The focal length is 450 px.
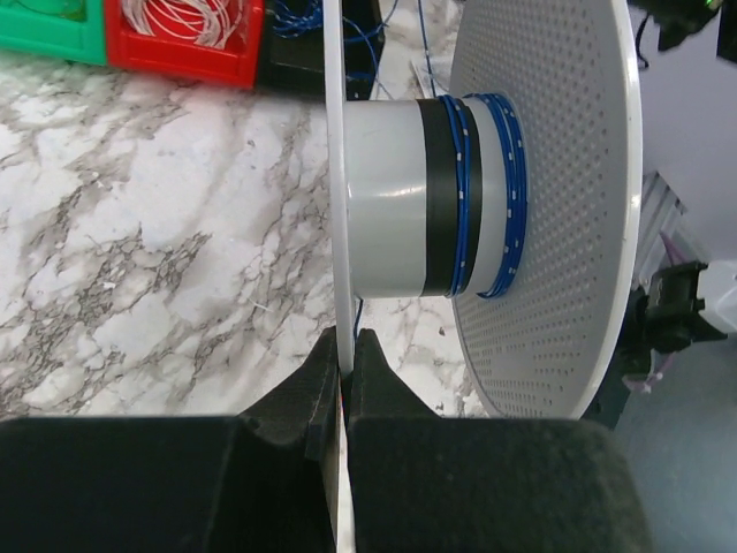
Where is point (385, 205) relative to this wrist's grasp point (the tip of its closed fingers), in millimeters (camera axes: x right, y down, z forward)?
(11, -45, 3)

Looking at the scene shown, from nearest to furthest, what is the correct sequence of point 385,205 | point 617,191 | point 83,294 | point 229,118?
point 617,191 → point 385,205 → point 83,294 → point 229,118

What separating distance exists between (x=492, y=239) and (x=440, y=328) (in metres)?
0.340

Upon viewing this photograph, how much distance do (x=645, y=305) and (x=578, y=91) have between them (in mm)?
501

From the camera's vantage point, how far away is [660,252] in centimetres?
70.3

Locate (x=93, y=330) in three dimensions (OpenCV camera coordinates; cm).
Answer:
(-21.8, 3.8, 35.1)

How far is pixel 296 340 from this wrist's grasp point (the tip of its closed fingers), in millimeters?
281

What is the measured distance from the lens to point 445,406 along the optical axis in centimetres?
47.6

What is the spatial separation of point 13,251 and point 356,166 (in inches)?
12.85

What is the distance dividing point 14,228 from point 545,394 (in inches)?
15.43

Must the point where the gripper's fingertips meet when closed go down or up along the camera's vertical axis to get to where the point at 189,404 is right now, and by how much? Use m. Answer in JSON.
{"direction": "down", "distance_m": 0.082}

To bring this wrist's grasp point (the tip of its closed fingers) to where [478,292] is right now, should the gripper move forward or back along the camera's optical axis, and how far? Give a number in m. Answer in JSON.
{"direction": "forward", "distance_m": 0.029}

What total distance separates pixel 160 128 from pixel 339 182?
37.5 cm

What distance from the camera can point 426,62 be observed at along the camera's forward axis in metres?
0.569

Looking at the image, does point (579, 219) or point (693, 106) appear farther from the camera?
point (693, 106)

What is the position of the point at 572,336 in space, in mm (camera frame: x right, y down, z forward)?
(60, 16, 135)

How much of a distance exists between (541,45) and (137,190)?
35.2 cm

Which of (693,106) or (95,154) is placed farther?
(693,106)

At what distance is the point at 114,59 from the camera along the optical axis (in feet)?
1.218

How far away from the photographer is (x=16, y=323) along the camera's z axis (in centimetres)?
33.0

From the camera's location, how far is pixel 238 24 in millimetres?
427

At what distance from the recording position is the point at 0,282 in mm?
331

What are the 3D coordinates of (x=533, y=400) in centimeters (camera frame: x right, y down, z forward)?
(5.5, 4.0, 15.3)

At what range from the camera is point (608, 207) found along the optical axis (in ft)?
0.387

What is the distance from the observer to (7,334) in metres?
0.326

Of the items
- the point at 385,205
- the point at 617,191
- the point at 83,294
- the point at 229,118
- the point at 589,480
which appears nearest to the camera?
the point at 589,480

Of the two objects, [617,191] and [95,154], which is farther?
[95,154]
